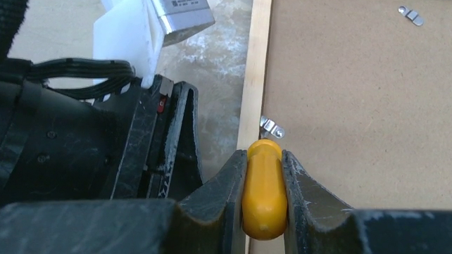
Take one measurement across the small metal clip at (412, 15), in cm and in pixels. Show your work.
Physical span ≈ 2.2 cm
Endpoints: (400, 6), (422, 23)
Span in pixels = √((422 - 400)² + (23 - 6)²) = 28 px
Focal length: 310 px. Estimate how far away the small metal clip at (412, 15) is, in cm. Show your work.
Distance = focal length · physical span / span in pixels = 310 · 2.2 / 28 = 24.4 cm
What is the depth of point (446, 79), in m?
0.232
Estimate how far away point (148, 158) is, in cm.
14.1
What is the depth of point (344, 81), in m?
0.236
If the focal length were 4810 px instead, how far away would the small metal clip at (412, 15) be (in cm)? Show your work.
Distance = focal length · physical span / span in pixels = 4810 · 2.2 / 28 = 377.9 cm
